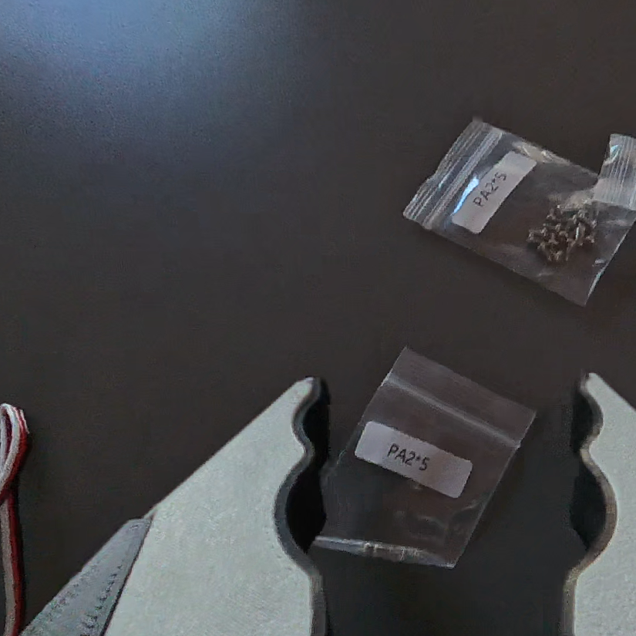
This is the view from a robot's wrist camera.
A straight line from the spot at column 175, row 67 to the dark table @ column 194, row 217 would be 6 cm long.
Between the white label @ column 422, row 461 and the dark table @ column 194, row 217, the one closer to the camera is the white label.
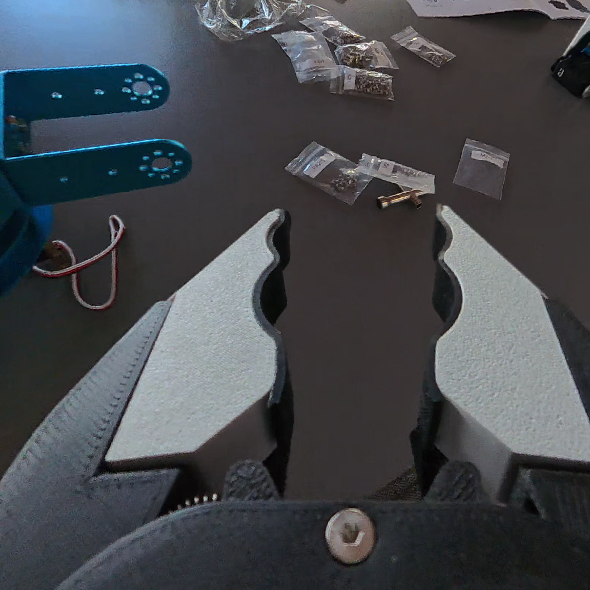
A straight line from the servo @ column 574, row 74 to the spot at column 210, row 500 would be 51 cm long.
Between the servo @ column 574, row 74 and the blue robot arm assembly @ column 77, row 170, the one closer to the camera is the blue robot arm assembly.
